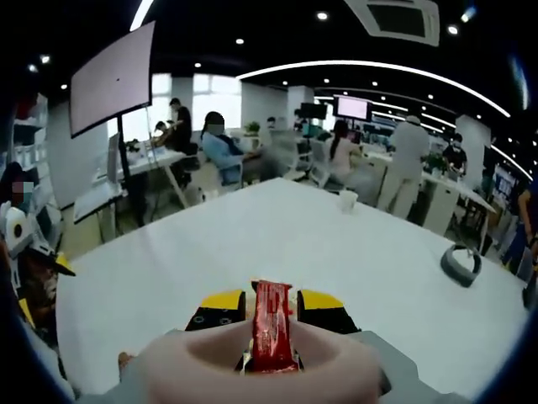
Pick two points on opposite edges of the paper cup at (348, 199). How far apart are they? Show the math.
Real size ≈ 8.8 cm
Opposite edges: (348, 190), (348, 213)
Size in the image = 213 - 190 = 23 px
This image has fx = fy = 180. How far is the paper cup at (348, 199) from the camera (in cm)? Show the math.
Distance = focal length * real size / size in the image = 180 * 8.8 / 23 = 68.9 cm
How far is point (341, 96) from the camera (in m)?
2.10
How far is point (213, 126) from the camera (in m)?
1.54
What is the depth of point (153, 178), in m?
2.16
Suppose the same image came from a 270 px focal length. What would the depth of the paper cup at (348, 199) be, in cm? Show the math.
Distance = focal length * real size / size in the image = 270 * 8.8 / 23 = 103.3 cm
